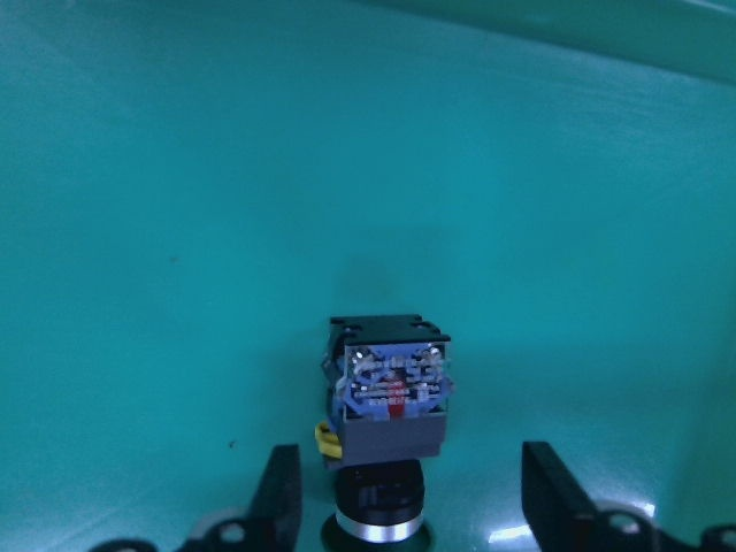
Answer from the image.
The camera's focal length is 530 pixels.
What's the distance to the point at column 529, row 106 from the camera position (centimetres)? 17.9 cm
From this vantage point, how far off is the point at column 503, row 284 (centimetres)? 19.3 cm
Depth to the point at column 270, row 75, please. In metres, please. 0.157 m
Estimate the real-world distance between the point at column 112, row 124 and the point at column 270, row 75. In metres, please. 0.047 m
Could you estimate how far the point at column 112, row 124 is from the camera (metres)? 0.150 m
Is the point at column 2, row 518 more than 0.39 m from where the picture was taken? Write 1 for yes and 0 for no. 0
